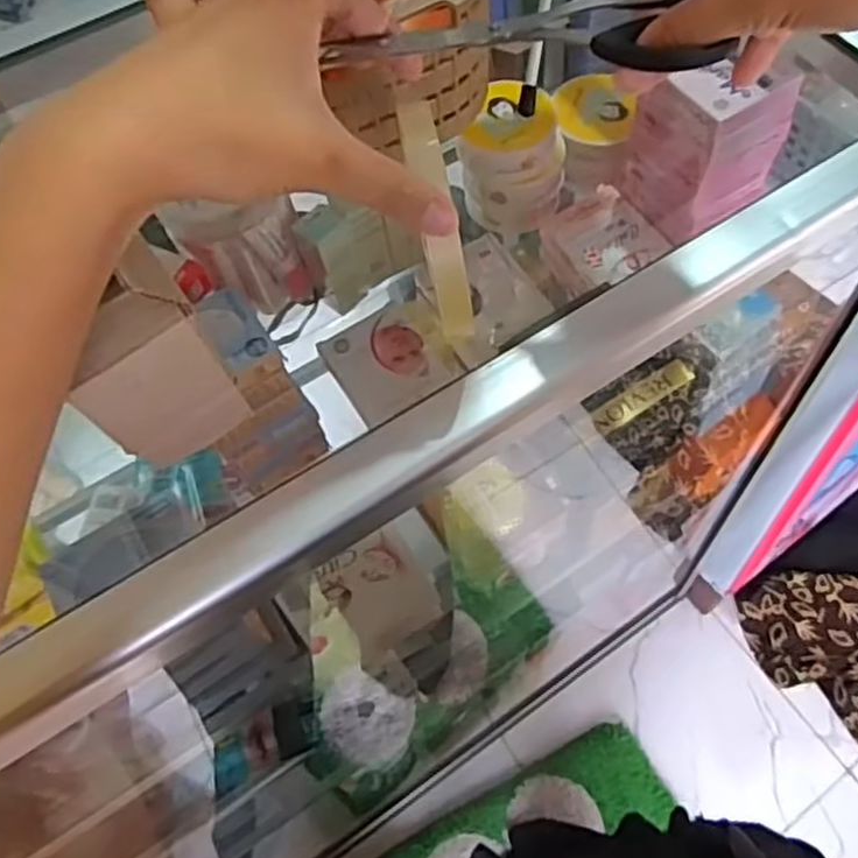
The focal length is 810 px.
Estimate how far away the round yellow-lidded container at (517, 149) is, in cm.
64.8
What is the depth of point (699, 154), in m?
0.536
